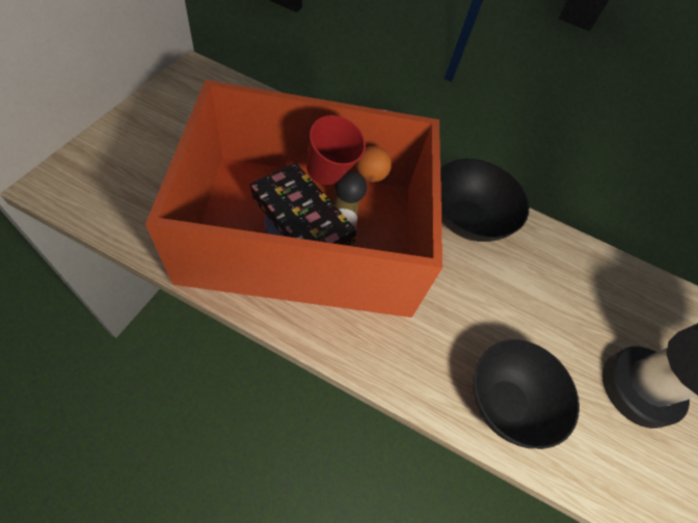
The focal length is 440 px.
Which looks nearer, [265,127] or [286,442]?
[265,127]

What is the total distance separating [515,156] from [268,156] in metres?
1.450

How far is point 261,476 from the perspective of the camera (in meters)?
1.186

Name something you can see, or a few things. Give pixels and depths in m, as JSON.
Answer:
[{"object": "ball", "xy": [351, 187], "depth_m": 0.750}, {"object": "box", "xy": [301, 208], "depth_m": 0.720}, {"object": "bowl", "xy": [526, 394], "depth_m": 0.702}]

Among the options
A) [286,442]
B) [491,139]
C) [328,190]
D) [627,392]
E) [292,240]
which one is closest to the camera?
[292,240]

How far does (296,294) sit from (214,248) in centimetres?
15.8

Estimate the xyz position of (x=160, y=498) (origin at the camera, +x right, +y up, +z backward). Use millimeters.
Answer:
(-481, -604, -1131)

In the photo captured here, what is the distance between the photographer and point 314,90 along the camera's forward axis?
2.013 m

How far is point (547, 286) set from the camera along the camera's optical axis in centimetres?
82.0

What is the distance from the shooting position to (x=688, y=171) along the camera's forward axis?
206.6 centimetres

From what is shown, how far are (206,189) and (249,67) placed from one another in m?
1.473

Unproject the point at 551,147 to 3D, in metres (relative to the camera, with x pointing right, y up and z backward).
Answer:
(0.927, 0.525, -2.025)

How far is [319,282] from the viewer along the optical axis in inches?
26.55

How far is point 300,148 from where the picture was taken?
0.834m

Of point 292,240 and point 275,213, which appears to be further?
point 275,213

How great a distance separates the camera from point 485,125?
204.7 centimetres

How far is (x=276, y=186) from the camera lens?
0.744m

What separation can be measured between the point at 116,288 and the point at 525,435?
1.070 metres
